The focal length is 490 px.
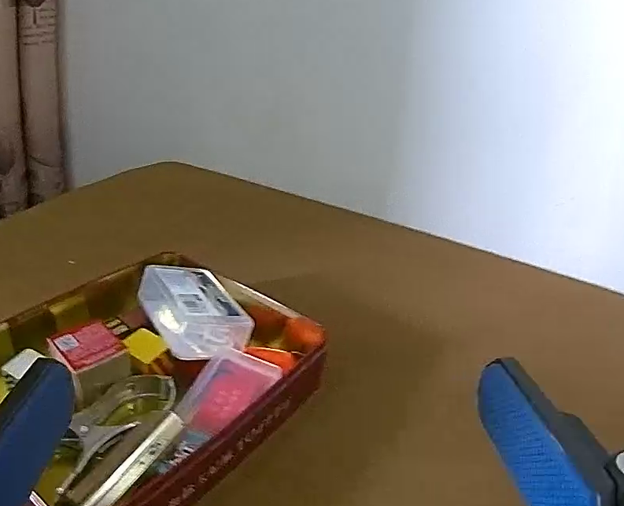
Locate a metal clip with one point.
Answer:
(98,444)

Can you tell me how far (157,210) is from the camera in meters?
0.671

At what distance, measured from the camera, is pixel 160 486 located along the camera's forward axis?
0.245 meters

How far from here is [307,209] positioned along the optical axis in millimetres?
717

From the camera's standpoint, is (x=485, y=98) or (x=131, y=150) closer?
(x=485, y=98)

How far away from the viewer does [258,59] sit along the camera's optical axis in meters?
0.661

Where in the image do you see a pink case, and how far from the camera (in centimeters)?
[230, 384], 32.6 centimeters

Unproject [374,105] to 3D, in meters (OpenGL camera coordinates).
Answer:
(0.084, 0.193, -0.615)

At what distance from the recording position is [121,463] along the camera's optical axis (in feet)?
0.850

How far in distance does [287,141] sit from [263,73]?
4.22 inches

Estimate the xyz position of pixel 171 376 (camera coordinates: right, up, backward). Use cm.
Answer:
(-10.3, -9.3, -34.2)

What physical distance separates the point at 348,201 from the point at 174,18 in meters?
0.408

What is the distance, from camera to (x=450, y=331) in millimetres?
490

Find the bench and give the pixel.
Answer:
(438, 396)

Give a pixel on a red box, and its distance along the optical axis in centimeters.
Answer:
(84,345), 30.9 centimeters

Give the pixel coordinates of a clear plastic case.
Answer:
(194, 309)

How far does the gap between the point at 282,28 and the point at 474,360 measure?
49.3 centimetres

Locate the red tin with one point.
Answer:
[226,463]

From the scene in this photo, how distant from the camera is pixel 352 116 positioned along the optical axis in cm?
63.5

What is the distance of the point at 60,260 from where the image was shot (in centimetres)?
52.6

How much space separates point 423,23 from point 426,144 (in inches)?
6.17

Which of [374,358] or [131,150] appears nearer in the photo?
[374,358]

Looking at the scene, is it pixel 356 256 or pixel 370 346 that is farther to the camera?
pixel 356 256
